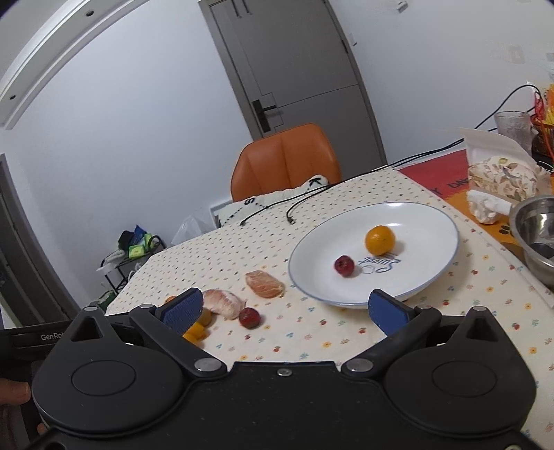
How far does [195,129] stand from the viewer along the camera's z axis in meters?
1.665

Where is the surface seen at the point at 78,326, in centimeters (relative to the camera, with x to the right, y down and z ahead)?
(-7.0, 3.3, 6.2)

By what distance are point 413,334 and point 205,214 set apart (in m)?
1.925

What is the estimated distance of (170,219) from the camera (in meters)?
1.907

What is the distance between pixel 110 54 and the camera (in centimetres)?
134.2

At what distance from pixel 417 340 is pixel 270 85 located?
5.944 ft

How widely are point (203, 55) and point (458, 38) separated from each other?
1.578 metres

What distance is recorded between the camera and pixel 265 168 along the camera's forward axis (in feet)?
3.453

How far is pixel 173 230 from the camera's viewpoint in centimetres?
193.9

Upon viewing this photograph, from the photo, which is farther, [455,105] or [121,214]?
[121,214]

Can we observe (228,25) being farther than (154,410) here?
Yes

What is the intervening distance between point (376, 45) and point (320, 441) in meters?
1.615

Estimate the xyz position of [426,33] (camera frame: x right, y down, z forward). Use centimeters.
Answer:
(56.4, -78.1, 68.9)

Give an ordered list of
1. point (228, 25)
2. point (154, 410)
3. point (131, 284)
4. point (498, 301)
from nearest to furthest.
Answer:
point (154, 410), point (498, 301), point (131, 284), point (228, 25)

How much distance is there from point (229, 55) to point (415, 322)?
6.221ft

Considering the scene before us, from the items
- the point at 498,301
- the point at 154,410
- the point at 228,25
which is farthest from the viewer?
the point at 228,25

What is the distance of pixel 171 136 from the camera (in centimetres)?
166.9

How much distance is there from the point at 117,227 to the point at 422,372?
2.369m

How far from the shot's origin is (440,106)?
0.880 meters

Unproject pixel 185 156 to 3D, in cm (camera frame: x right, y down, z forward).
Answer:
(-72.4, -52.9, 173.3)

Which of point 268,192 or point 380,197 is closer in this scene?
point 380,197

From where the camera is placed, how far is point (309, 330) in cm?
25.5

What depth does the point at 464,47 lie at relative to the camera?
548mm
